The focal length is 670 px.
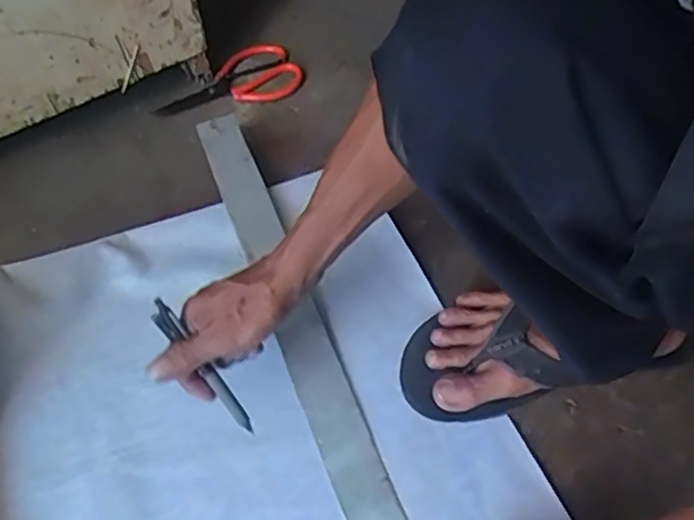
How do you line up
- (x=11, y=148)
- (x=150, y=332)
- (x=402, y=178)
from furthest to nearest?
(x=11, y=148) → (x=150, y=332) → (x=402, y=178)

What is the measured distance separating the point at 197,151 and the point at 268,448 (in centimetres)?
39.6

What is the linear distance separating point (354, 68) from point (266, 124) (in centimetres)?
13.7

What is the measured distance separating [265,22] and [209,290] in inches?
21.46

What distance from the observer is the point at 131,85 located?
2.641 feet

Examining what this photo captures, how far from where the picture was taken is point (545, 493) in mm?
568

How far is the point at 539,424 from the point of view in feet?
1.998

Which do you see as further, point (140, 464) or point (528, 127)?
point (140, 464)

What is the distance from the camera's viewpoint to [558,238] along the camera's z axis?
0.322 m

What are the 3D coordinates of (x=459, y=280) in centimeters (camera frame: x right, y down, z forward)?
(11.3, 2.1, 68.0)

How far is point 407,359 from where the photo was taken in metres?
0.626

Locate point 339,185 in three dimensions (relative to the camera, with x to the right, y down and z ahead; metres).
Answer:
(-0.006, -0.057, 0.509)

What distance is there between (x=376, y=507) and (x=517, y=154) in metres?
0.374

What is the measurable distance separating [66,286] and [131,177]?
0.209 meters

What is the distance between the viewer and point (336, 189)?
0.510m

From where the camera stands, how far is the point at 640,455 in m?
0.588

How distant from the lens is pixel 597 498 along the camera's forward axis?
1.856 ft

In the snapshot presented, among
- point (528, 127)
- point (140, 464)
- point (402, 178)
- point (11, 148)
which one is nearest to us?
point (528, 127)

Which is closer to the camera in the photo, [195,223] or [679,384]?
[679,384]

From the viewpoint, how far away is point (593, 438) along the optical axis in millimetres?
599

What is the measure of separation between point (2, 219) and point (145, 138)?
191 millimetres

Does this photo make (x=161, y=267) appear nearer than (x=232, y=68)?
Yes

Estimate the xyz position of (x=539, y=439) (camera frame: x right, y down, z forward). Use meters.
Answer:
(0.169, 0.159, 0.601)
